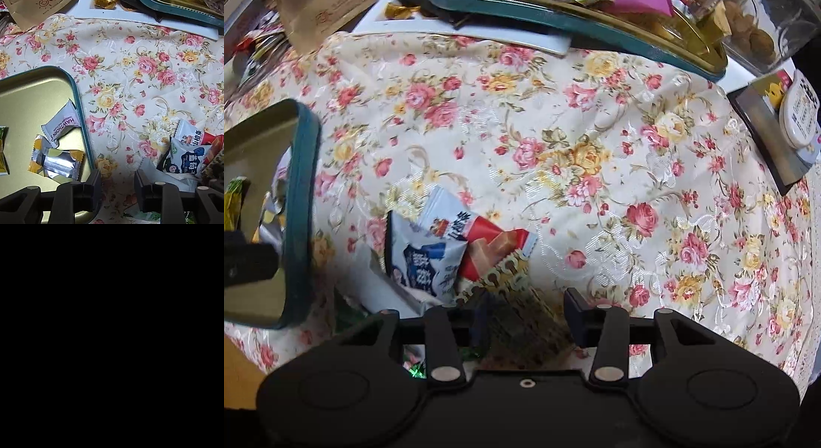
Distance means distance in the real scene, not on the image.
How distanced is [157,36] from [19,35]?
0.222 m

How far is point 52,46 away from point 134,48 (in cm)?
11.9

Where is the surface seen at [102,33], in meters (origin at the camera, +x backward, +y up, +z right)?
(-0.264, 0.112, -0.014)

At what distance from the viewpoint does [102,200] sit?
232 millimetres

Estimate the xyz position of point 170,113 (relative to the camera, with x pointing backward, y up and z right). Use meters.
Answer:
(-0.254, -0.002, 0.078)

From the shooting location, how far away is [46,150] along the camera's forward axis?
0.759 feet

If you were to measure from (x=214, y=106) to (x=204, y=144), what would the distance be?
0.234 feet

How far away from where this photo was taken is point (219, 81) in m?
0.263

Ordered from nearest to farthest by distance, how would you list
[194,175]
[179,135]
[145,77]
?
[194,175], [179,135], [145,77]

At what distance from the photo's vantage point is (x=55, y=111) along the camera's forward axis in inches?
10.13

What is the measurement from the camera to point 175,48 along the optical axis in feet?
0.908

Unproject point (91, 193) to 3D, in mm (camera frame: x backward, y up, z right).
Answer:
(-103, -46, -12)

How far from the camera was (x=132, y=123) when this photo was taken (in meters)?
0.253

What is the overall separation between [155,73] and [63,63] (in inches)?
5.13

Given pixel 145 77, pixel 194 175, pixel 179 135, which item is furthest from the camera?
pixel 145 77

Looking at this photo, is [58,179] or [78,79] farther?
[78,79]

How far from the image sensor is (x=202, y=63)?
268mm

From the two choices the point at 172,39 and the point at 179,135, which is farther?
the point at 172,39

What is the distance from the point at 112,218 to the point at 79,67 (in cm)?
20.9

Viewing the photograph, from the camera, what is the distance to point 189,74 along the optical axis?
26.3 cm

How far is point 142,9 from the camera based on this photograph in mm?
267

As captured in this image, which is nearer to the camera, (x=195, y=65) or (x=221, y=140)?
(x=221, y=140)

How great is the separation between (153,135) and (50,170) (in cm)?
13.8
